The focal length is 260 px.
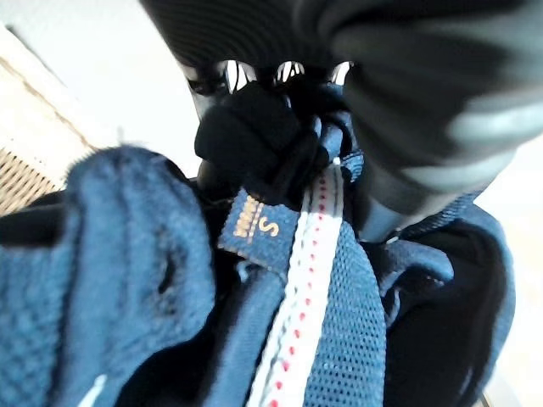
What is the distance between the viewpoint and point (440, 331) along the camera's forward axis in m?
0.102

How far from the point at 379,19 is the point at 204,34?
0.045m

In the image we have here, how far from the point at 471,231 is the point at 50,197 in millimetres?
148

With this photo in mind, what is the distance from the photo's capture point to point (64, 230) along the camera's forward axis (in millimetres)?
61

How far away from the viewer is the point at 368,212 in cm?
7.9

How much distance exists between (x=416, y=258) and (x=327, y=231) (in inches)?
1.54

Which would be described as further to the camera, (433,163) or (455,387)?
(455,387)

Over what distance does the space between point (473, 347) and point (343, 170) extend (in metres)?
0.081

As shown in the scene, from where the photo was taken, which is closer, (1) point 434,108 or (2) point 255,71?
(1) point 434,108

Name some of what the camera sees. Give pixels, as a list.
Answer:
- dark blue garment (339, 338)

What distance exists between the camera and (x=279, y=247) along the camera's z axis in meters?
0.075

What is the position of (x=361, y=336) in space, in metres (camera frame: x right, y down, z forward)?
(0.024, 0.034, 0.076)

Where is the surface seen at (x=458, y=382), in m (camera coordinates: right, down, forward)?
(0.066, 0.059, 0.096)

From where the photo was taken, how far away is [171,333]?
0.066 meters

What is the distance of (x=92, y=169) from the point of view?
0.218 ft

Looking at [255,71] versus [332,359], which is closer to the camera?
[332,359]

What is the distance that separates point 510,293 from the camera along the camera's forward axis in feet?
0.322

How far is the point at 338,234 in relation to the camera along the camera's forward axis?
0.080 metres
